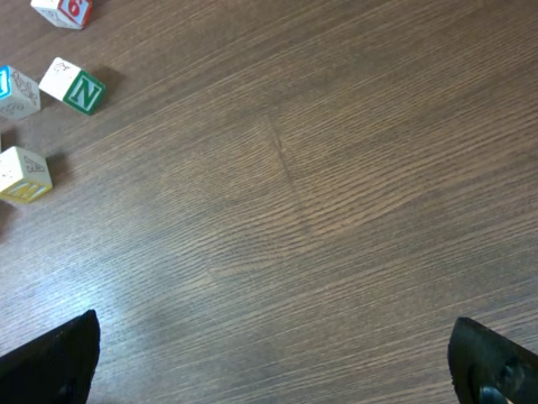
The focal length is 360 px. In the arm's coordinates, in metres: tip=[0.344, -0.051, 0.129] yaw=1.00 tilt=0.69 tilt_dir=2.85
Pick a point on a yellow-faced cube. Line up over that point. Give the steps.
Yellow-faced cube: at (20, 178)
Where the gripper would land: (323, 306)
Offset right in the image ≈ -0.226 m
Offset up in the image ≈ 0.090 m
Image right, in the arm's axes = (cos(yaw), sin(yaw)) = (cos(1.00), sin(1.00)) = (0.540, 0.841)
Image up, in the arm's axes = (-sin(yaw), cos(yaw)) = (-0.841, 0.540)
Move = offset right · image right + offset up · image up = -0.226 · (0.540, 0.841) + 0.090 · (-0.841, 0.540) = (-0.198, -0.141) m
Goal = tip + move = (0.344, -0.051) + (-0.198, -0.141) = (0.146, -0.192) m
Distance to move = √((-0.198)² + (-0.141)²) = 0.243 m
Lined up already (within 0.02 m)? 0.243 ≥ 0.02, so no
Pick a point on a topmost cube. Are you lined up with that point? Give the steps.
Topmost cube: at (65, 17)
Where the gripper would land: (323, 306)
Offset right in the image ≈ -0.222 m
Offset up in the image ≈ 0.242 m
Image right, in the arm's axes = (cos(yaw), sin(yaw)) = (cos(1.00), sin(1.00)) = (0.540, 0.841)
Image up, in the arm's axes = (-sin(yaw), cos(yaw)) = (-0.841, 0.540)
Move = offset right · image right + offset up · image up = -0.222 · (0.540, 0.841) + 0.242 · (-0.841, 0.540) = (-0.323, -0.056) m
Goal = tip + move = (0.344, -0.051) + (-0.323, -0.056) = (0.021, -0.107) m
Distance to move = √((-0.323)² + (-0.056)²) = 0.328 m
Lined up (within 0.02 m)? 0.328 ≥ 0.02, so no
